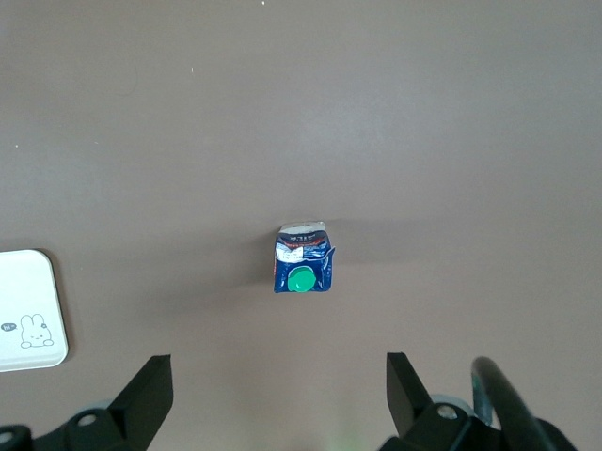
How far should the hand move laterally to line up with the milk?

Roughly 1.2cm to the right.

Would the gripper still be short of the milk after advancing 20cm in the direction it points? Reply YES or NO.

YES.

